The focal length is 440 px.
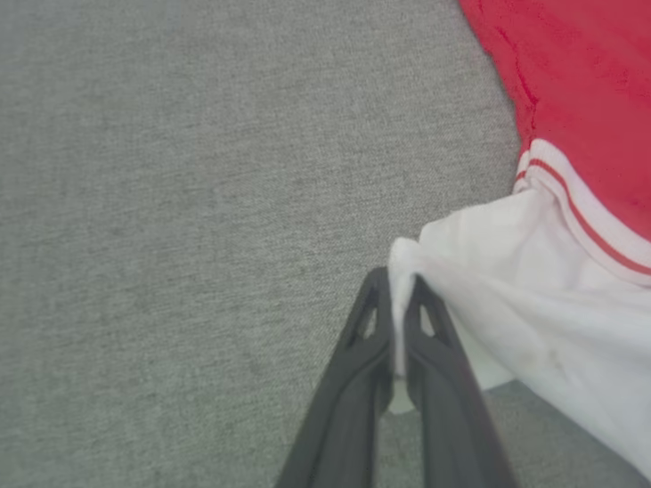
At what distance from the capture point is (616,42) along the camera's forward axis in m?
0.167

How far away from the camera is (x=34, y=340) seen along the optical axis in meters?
0.162

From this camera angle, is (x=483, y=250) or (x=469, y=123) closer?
(x=483, y=250)

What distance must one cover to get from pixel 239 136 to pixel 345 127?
0.041m

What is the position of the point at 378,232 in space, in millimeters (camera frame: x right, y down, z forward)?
(19, -4, 153)

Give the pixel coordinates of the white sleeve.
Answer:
(565,296)

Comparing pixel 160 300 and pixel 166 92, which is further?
pixel 166 92

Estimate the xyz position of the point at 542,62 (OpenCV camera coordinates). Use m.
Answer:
(0.091, -0.077, 0.168)

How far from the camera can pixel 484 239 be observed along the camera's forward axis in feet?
0.445

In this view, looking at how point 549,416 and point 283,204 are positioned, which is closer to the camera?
point 549,416

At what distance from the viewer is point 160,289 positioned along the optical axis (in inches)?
6.29

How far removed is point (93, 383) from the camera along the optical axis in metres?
0.152

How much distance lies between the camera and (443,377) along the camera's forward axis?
0.224 feet

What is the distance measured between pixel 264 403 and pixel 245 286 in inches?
1.53

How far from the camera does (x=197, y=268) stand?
16.0cm

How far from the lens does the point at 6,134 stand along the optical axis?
0.205m

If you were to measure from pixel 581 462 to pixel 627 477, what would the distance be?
15 mm

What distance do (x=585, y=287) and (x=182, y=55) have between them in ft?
0.630
